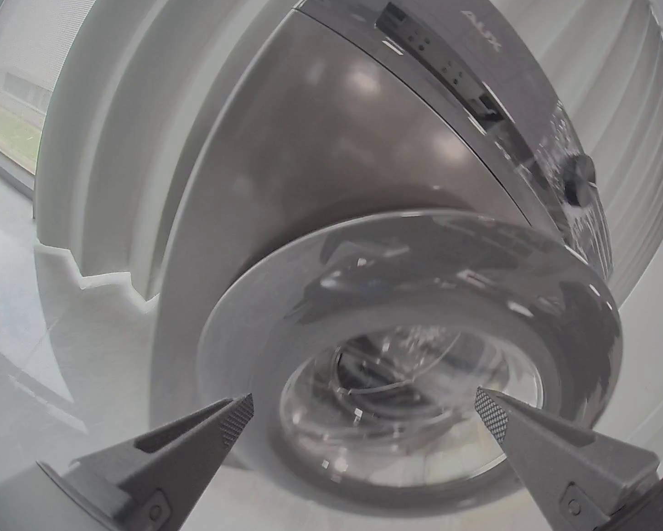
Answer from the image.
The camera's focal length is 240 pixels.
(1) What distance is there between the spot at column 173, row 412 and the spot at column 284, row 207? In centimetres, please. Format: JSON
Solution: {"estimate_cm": 34.1}
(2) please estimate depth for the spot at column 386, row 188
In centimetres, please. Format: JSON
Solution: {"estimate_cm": 17.0}
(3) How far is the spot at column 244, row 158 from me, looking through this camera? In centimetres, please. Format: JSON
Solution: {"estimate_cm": 15.2}
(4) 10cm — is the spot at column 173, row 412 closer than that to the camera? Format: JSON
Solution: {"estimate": false}
